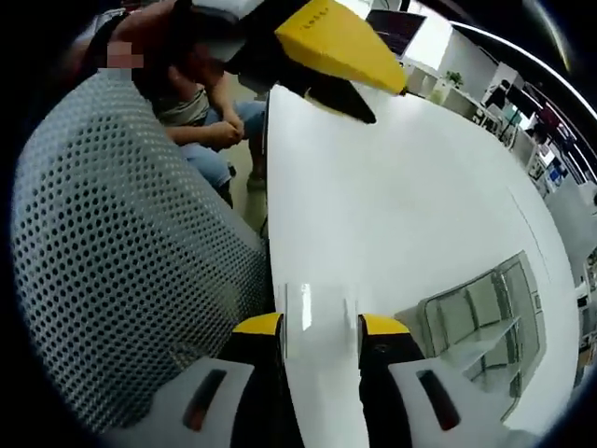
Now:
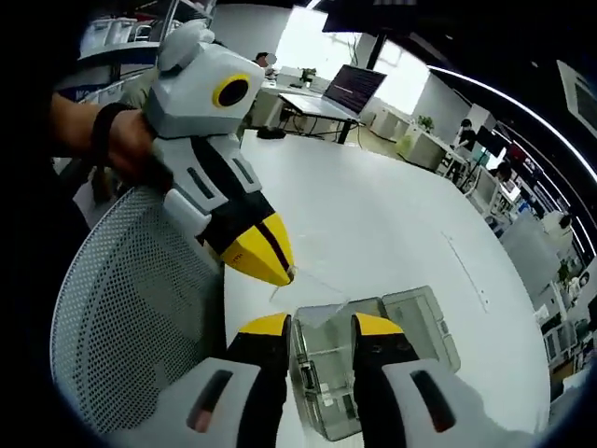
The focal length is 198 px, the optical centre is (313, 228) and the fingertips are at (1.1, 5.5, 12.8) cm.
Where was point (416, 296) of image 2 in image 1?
[510, 266]
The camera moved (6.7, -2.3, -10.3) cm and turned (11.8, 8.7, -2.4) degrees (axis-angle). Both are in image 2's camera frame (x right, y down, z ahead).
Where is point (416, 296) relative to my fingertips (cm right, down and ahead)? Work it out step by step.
In image 1: (510, 266)
Lens distortion: too large to triangulate
Estimated depth: about 27.5 cm
Right of the camera: about 16.5 cm
Down from the camera: about 11.0 cm
From the fingertips = (right, down, depth) - fingertips = (16.5, 11.0, 27.5) - (1.1, 5.5, 12.8) = (15.4, 5.5, 14.7) cm
Between the fingers? no
